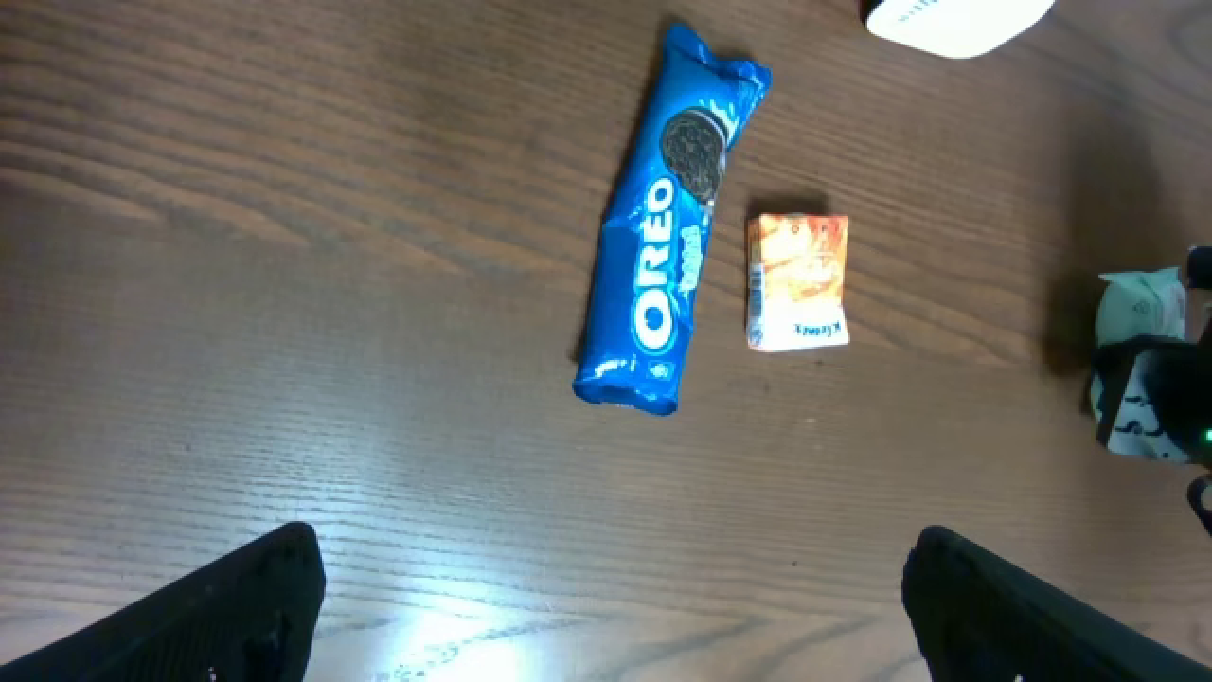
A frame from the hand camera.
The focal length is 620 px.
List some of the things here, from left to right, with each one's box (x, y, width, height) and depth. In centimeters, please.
blue Oreo cookie pack: [574, 25, 197, 390], 30.7 cm
small orange white packet: [746, 214, 104, 138], 33.1 cm

